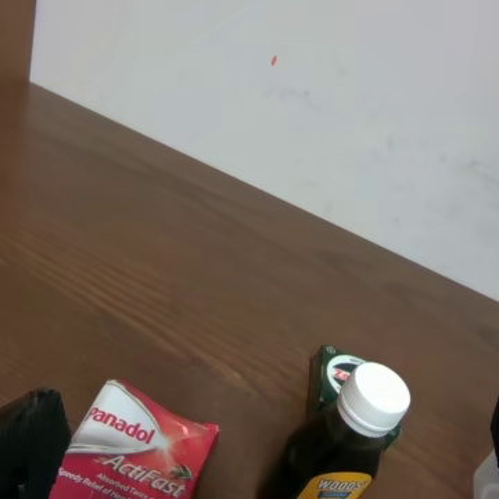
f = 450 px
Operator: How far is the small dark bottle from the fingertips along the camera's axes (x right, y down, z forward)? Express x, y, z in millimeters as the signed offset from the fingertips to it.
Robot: (28, 72, 122)
